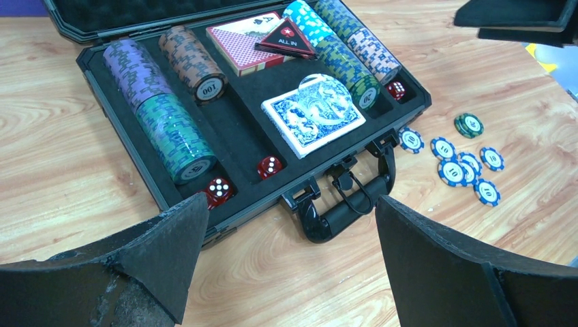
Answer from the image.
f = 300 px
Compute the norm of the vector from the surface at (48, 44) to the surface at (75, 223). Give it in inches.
8.1 inches.
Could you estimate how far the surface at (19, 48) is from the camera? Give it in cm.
30.1 centimetres.
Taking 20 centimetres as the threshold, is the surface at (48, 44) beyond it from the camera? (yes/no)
Yes.
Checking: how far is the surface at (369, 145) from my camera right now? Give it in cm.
31.5 centimetres.
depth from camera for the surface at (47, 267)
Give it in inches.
2.3 inches.
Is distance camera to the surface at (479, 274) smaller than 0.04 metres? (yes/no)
No.
